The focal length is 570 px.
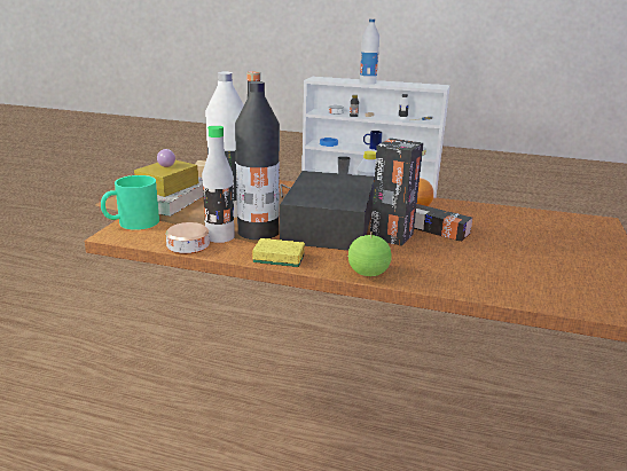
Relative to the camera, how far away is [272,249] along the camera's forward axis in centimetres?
108.2

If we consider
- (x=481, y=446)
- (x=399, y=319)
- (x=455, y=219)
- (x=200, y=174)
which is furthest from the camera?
(x=399, y=319)

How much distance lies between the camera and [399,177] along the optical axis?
3.689ft

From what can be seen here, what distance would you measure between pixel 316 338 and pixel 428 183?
0.97 m

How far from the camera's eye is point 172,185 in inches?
51.83

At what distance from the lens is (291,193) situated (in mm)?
1194

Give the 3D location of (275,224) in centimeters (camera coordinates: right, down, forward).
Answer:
(-7.9, -2.4, 119.0)

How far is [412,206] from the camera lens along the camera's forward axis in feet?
3.86

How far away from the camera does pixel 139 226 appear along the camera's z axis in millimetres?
1209

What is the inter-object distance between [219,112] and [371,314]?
1.31m

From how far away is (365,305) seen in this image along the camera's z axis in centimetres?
235.2

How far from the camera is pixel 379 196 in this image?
1159 mm

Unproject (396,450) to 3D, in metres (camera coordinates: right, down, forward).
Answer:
(0.232, 0.608, 1.627)

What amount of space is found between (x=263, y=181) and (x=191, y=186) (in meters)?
0.31

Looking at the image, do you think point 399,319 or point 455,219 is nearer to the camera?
point 455,219

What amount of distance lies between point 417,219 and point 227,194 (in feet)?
1.35

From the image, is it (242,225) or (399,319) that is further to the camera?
(399,319)
